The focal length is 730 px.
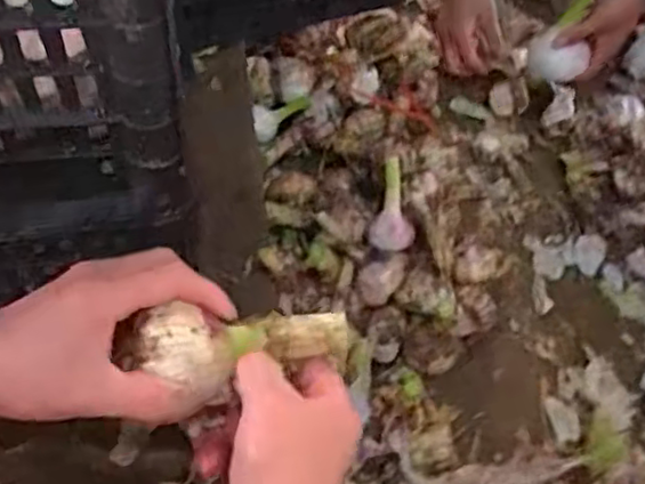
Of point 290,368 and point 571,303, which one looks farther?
point 571,303

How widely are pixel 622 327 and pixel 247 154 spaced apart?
1.516 ft

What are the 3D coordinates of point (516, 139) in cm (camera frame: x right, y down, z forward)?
(23.6, -12.4, 89.2)

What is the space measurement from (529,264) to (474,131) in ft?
0.61

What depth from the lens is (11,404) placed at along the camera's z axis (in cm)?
33.1

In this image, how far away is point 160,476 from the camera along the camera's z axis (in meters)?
0.57

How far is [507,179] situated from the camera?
2.850 ft

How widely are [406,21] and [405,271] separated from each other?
0.40 meters

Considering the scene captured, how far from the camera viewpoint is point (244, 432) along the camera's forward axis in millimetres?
335

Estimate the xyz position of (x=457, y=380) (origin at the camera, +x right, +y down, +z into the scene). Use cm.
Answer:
(13.6, 14.0, 73.7)

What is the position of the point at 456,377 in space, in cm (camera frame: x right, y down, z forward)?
(13.5, 13.6, 73.8)

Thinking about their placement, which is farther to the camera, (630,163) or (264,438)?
(630,163)

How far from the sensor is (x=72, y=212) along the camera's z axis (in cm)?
43.6

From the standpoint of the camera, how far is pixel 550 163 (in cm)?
94.0

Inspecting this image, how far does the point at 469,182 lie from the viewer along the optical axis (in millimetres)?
838

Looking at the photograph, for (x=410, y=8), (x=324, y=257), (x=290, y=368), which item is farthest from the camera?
(x=410, y=8)

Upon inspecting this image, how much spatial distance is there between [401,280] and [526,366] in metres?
0.17

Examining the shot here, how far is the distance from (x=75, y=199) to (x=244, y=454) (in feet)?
0.63

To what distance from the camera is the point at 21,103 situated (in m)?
0.35

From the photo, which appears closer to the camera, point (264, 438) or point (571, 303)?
point (264, 438)

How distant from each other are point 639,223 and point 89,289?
28.61 inches

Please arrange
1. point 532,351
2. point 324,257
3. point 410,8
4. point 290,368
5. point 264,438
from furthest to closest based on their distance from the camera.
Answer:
point 410,8
point 532,351
point 324,257
point 290,368
point 264,438

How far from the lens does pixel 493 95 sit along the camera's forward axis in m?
0.92
